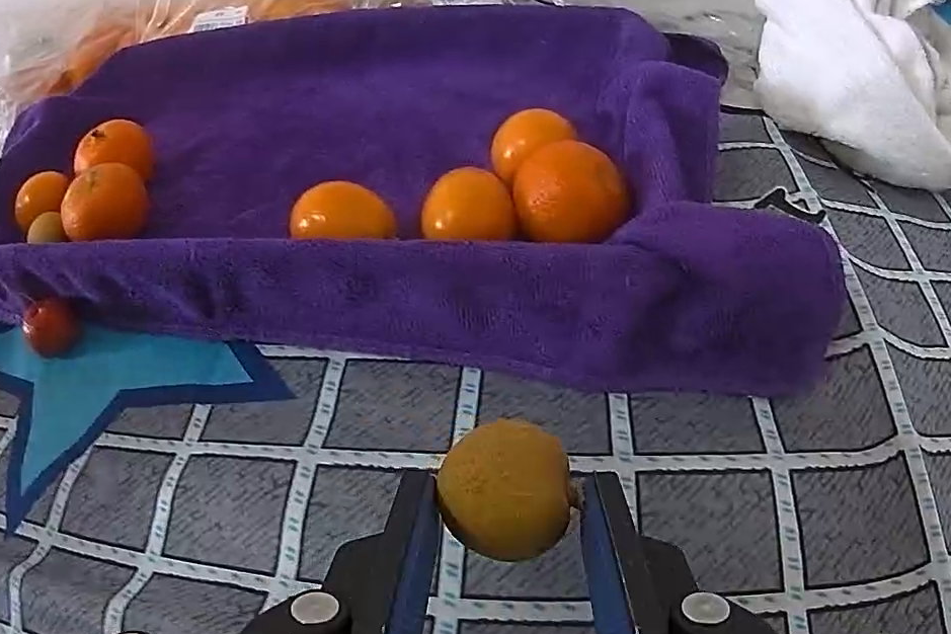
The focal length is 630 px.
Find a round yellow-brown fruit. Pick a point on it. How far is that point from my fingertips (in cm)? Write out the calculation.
Where the fingertips would meet: at (513, 504), depth ≈ 12.9 cm
Round yellow-brown fruit: at (505, 476), depth ≈ 11.1 cm
Forward = object depth - fingertip depth = 11.1 - 12.9 = -1.8 cm
Right of the fingertips ≈ -0.2 cm
Down from the fingertips ≈ -1.1 cm
Total distance = sqrt(forward^2 + right^2 + down^2) = sqrt((-1.8)^2 + (-0.2)^2 + (-1.1)^2) = 2.1 cm
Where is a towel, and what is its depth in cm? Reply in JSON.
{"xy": [702, 298], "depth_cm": 16.2}
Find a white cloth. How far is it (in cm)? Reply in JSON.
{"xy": [865, 70], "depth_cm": 21.8}
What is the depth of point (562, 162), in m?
0.20
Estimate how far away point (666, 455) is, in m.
0.16
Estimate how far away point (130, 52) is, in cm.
32.2
